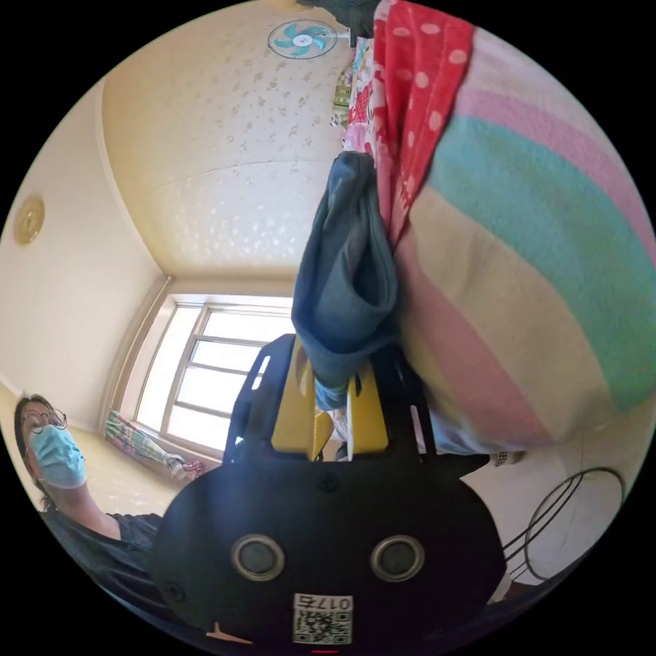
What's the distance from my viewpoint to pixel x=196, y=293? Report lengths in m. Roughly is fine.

Roughly 2.3 m from the viewpoint.

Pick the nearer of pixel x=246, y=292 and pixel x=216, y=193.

Pixel x=216, y=193 is closest.

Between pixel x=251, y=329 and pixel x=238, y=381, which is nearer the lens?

Pixel x=238, y=381 is nearer.

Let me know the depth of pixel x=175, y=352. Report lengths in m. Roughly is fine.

Approximately 2.1 m.

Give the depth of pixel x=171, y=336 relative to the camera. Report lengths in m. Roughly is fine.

The camera is 2.2 m from pixel x=171, y=336.

